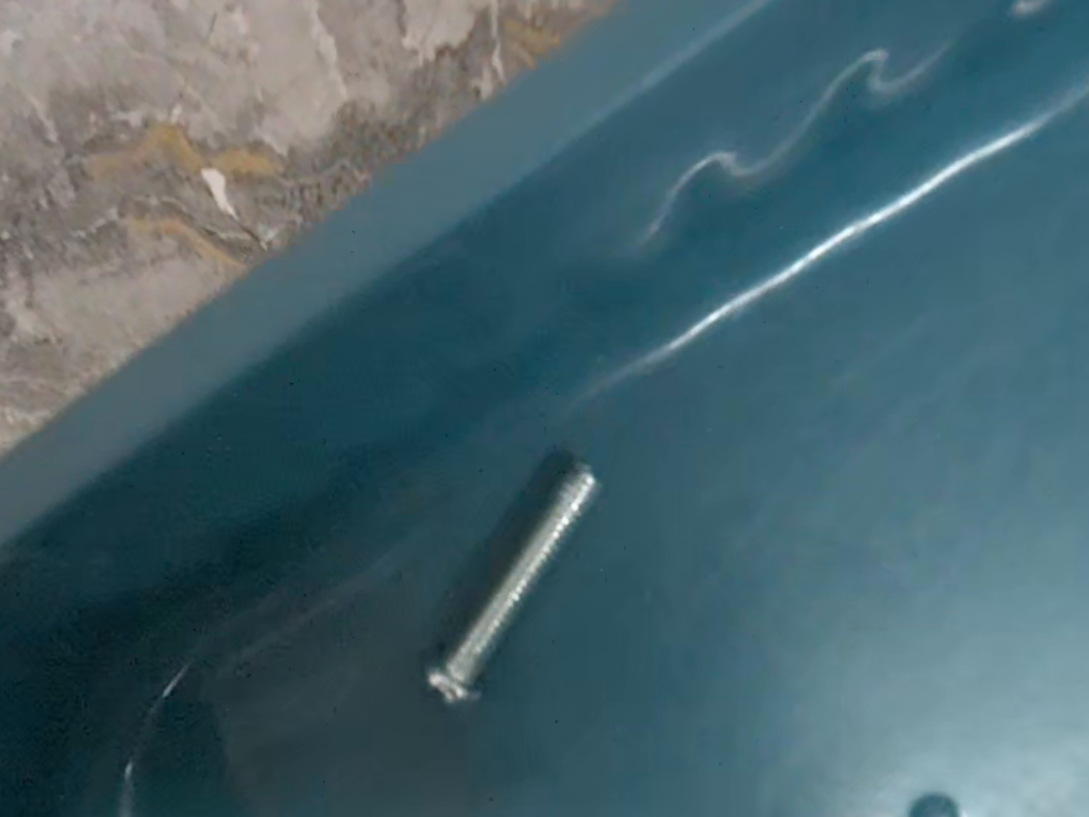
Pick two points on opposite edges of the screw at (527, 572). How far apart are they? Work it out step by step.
Real size ≈ 3.4 cm
Endpoints: (441, 696), (594, 476)
Apparent size = √((594 − 441)² + (696 − 476)²) = 268 px
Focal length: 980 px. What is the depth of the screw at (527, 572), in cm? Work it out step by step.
Depth = focal length × real size ÷ apparent size = 980 × 3.4 ÷ 268 = 12.4 cm
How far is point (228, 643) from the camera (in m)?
0.14
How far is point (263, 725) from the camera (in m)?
0.14
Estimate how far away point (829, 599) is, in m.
0.12
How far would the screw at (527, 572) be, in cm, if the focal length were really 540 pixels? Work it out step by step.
Depth = focal length × real size ÷ apparent size = 540 × 3.4 ÷ 268 = 6.9 cm
